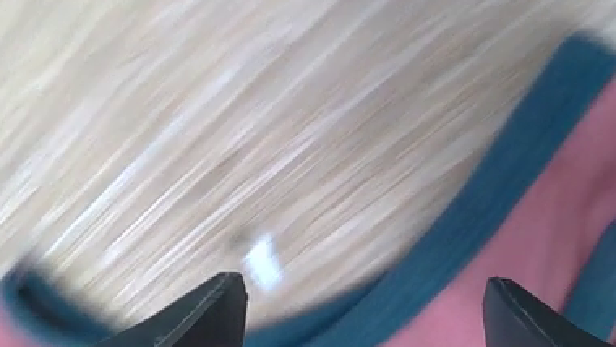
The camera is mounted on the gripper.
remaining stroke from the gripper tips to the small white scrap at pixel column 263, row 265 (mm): 51
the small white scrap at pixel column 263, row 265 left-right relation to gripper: left
